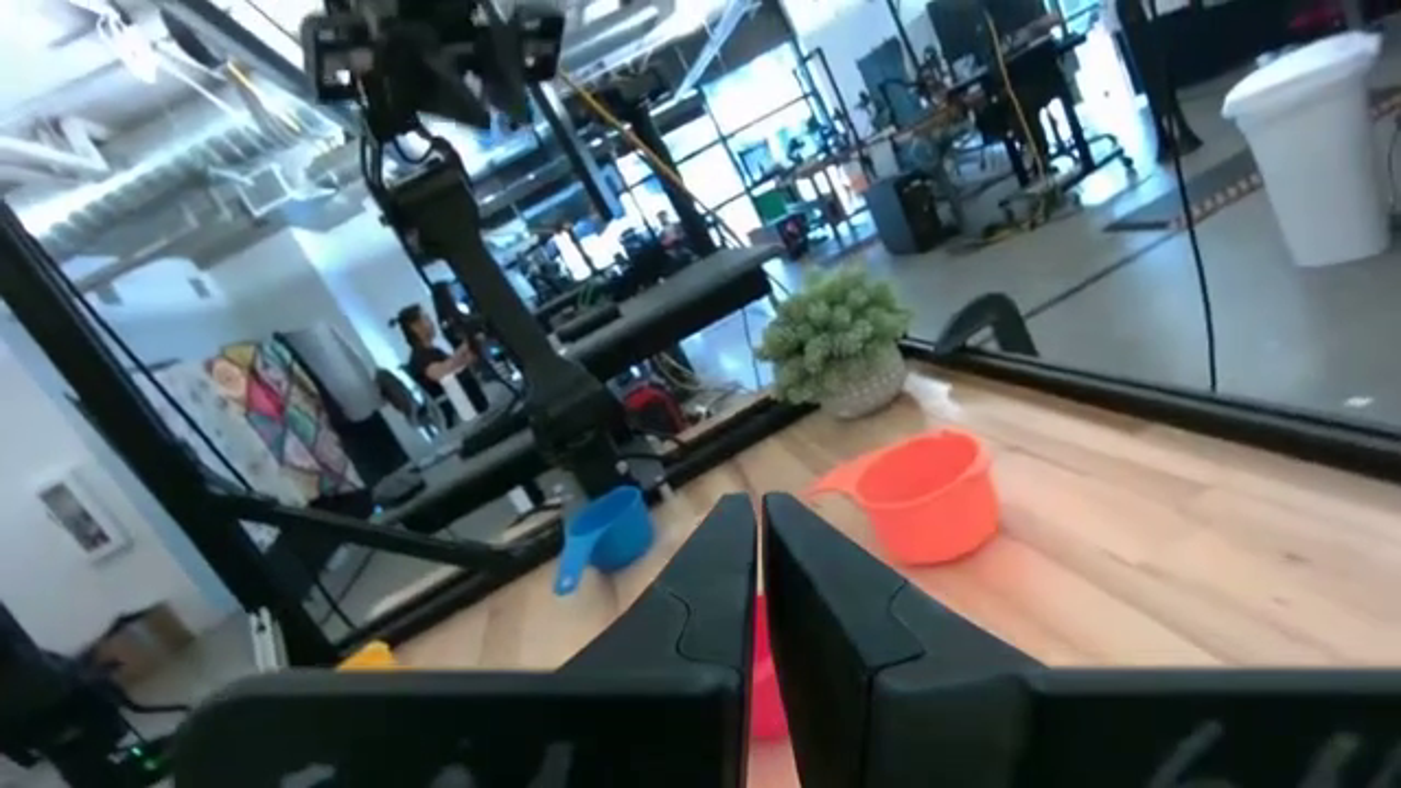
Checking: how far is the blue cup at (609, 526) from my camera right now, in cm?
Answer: 64.7 cm
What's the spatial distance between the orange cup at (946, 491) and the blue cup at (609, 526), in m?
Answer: 0.329 m
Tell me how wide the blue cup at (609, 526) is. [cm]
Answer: 9.3 cm
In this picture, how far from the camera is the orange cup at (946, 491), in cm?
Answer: 41.6 cm
